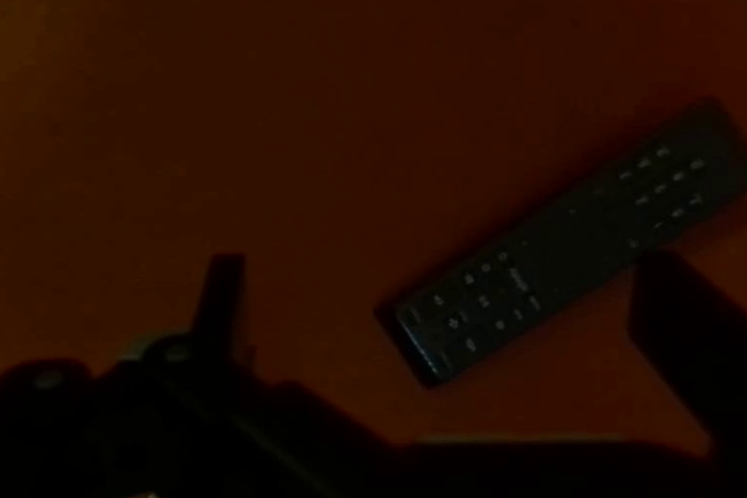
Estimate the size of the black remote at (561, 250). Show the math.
Physical span: about 18.2 cm
Edges: (403, 352), (740, 136)
Apparent span = sqrt((740 - 403)^2 + (352 - 136)^2) = 400 px
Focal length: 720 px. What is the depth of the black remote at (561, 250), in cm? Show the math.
Depth = focal length * physical span / apparent span = 720 * 18.2 / 400 = 32.8 cm
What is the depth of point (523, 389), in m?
0.347
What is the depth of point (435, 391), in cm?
35.0
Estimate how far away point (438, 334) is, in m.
0.335
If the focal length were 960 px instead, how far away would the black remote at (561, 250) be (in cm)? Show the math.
Depth = focal length * physical span / apparent span = 960 * 18.2 / 400 = 43.7 cm
